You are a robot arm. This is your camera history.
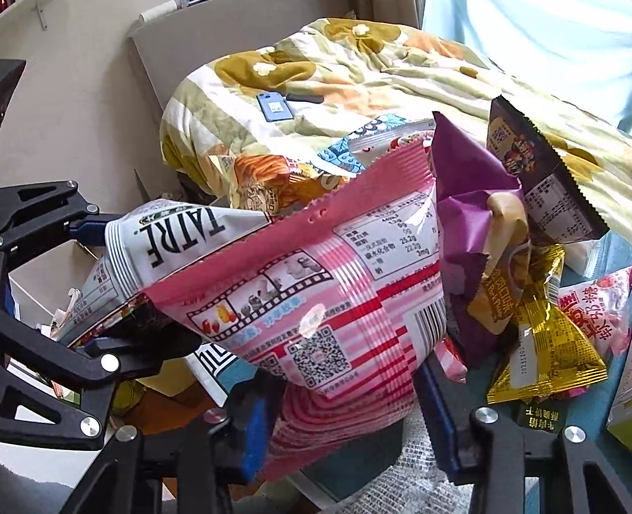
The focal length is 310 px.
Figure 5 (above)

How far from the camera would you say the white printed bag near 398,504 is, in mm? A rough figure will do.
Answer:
96
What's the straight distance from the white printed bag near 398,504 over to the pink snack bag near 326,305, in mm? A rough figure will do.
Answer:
96
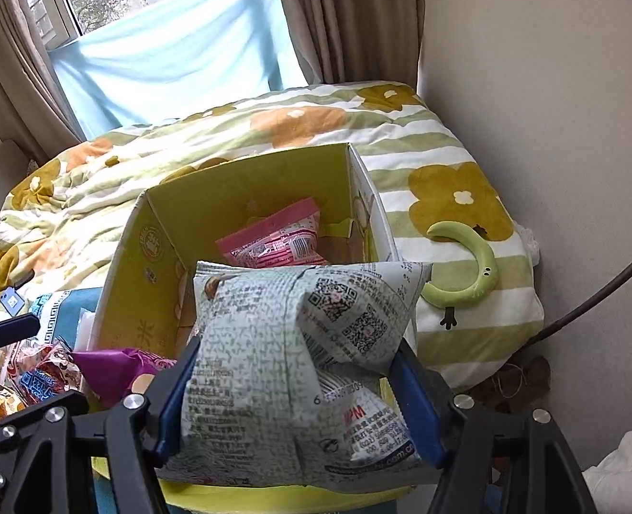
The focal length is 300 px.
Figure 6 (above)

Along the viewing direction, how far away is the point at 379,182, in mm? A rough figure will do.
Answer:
671
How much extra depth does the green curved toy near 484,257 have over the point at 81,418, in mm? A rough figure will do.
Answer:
428
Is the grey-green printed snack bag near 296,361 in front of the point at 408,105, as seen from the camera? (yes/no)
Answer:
Yes
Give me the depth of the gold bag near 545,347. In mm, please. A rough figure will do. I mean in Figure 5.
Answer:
140
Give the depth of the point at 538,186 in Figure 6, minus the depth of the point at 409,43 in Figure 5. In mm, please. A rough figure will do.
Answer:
-389
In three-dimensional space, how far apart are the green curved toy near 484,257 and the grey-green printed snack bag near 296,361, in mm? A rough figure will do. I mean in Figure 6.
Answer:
520
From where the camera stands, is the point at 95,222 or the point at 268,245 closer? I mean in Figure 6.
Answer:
point at 268,245
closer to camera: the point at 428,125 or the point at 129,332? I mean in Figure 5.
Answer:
point at 129,332
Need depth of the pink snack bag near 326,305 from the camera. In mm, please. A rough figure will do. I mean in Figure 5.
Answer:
80
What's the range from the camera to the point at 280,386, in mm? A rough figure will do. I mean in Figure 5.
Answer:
88
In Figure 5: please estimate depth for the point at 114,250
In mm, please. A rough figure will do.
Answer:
97
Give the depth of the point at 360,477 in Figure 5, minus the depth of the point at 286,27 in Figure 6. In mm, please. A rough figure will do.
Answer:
-864
